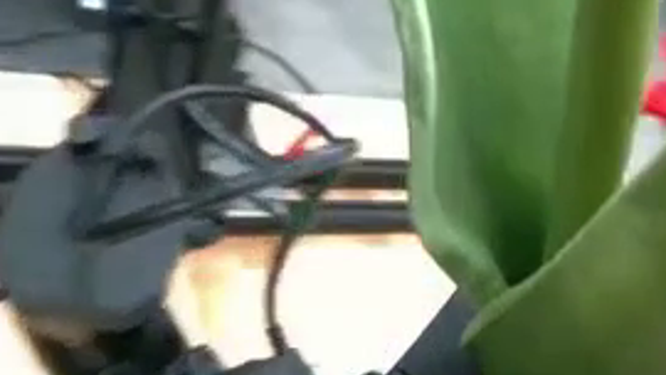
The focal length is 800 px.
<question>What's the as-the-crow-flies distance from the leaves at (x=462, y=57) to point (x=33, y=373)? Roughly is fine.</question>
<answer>46 cm</answer>
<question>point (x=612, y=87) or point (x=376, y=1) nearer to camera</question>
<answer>point (x=612, y=87)</answer>
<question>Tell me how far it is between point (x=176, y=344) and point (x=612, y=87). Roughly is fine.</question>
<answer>29 cm</answer>
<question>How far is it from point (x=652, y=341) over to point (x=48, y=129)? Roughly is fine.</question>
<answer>64 cm</answer>
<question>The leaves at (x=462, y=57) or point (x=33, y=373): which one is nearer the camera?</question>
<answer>the leaves at (x=462, y=57)</answer>
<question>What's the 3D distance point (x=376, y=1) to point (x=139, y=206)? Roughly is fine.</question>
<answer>263 cm</answer>
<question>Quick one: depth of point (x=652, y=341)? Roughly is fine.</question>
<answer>6 cm</answer>
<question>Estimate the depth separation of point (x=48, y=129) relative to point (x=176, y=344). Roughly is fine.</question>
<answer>31 cm</answer>
